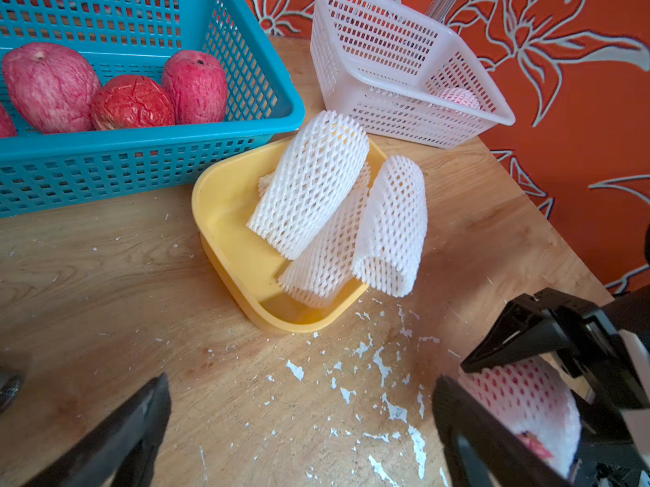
For a straight-on approach to the bare red-pink apple at pixel [51, 80], what lateral and vertical repositioning does the gripper need first? Answer: Move 20.7 cm to the left and 9.4 cm up to align with the bare red-pink apple at pixel [51, 80].
Need to align with the teal basket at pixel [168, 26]: what's my horizontal and vertical correction? Answer: That's 16.9 cm to the left and 15.4 cm up.
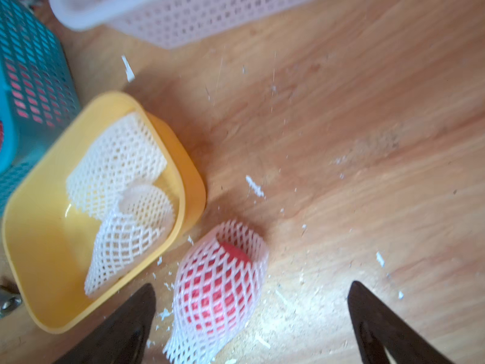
For a straight-on approach to the white basket at pixel [171, 23], what lateral and vertical repositioning does the gripper need first? Answer: Move 8.6 cm to the left and 12.6 cm up to align with the white basket at pixel [171, 23].
Need to align with the blue basket at pixel [15, 52]: what's my horizontal and vertical correction? Answer: That's 27.4 cm to the left and 10.3 cm up.
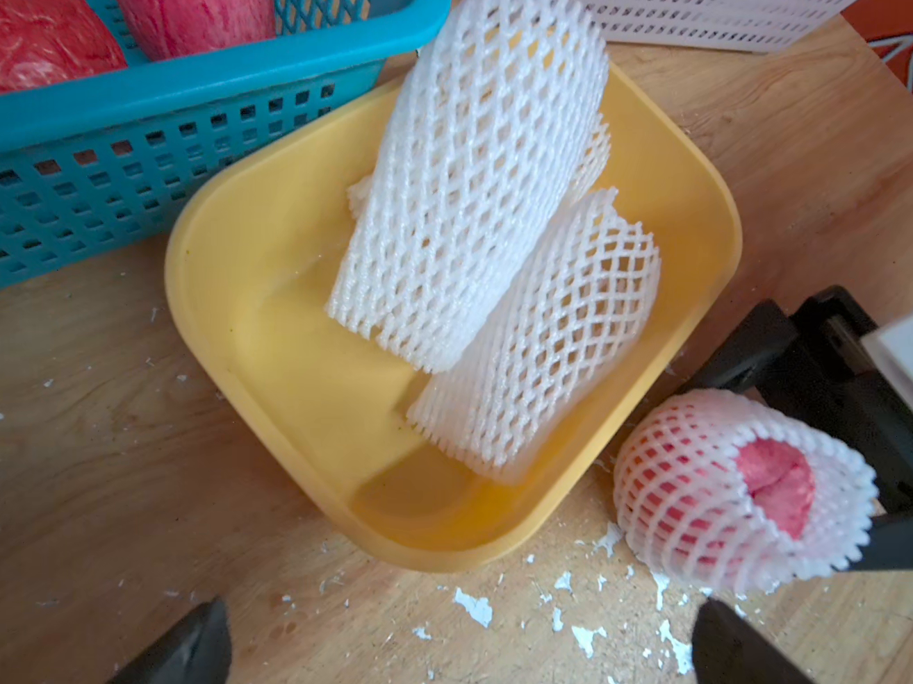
For a straight-on approach to the white basket at pixel [693, 1], what lateral and vertical repositioning does the gripper need first? Answer: Move 16.1 cm to the right and 15.0 cm up to align with the white basket at pixel [693, 1].
